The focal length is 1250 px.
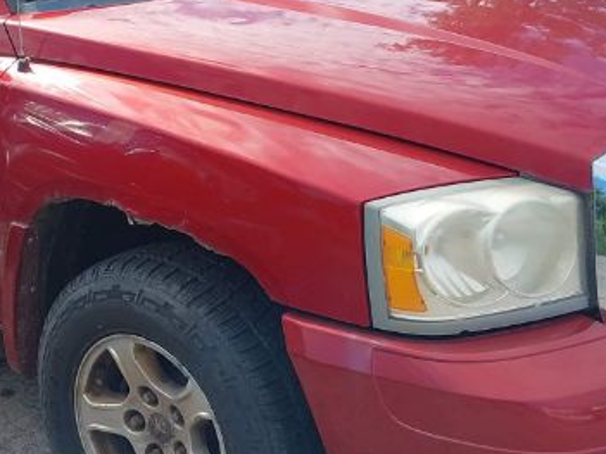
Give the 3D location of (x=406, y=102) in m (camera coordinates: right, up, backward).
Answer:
(0.21, 0.26, -2.60)

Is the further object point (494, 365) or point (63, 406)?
point (63, 406)

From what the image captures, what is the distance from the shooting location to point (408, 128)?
256 cm

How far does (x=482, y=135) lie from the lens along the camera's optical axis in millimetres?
2524

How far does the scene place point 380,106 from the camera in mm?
2597

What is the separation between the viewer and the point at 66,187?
293 centimetres

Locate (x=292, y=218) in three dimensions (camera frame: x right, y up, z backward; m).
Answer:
(-0.02, 0.02, -2.52)

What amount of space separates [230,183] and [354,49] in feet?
1.58

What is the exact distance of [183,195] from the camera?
2.67m

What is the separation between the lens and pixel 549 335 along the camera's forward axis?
2480mm

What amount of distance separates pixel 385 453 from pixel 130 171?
82cm

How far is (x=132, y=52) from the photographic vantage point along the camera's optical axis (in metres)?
2.90

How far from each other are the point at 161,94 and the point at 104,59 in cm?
21

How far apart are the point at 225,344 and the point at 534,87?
850 mm

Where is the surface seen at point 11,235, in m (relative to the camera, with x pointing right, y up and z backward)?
(-0.74, -0.02, -3.14)

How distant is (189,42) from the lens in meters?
2.90

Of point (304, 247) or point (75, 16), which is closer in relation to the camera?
point (304, 247)

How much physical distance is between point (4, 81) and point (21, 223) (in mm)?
359

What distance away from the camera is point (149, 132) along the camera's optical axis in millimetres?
2736

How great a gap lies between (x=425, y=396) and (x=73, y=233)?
114 cm
